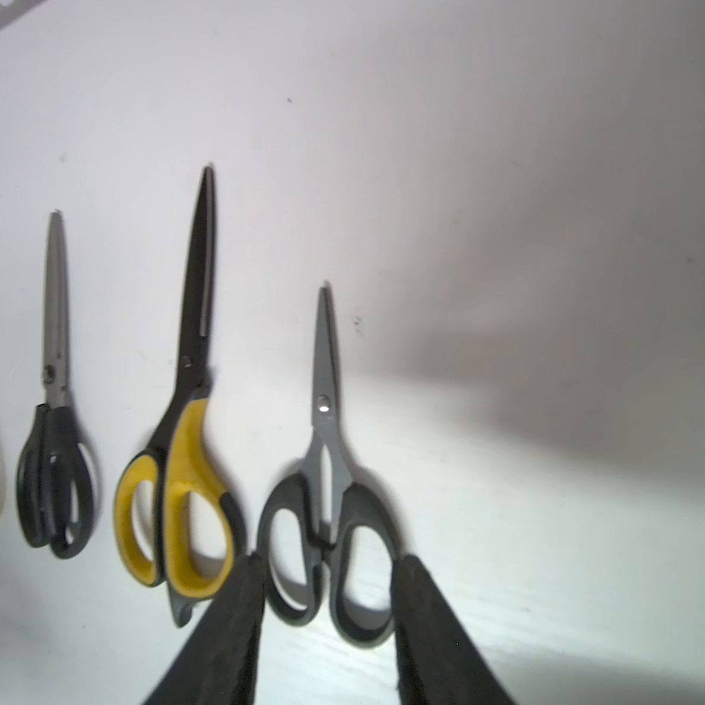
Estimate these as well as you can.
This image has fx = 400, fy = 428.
Along the gripper's axis, how far is the black scissors at 358,507 ahead of the jaws?
Answer: about 36 mm
L/R offset to the black scissors at 358,507 from the tips?
Answer: right by 13 mm
